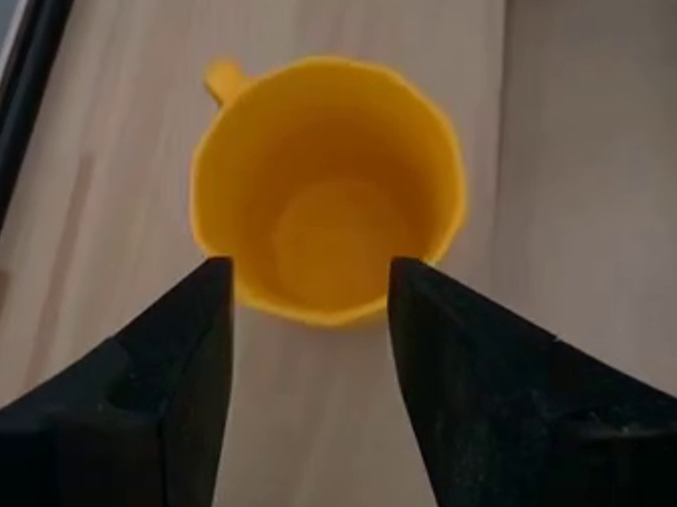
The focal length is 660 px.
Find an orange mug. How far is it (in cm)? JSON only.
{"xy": [327, 190], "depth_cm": 28.9}
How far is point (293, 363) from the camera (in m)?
0.276
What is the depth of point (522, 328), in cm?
7.8
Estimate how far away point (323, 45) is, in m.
0.325
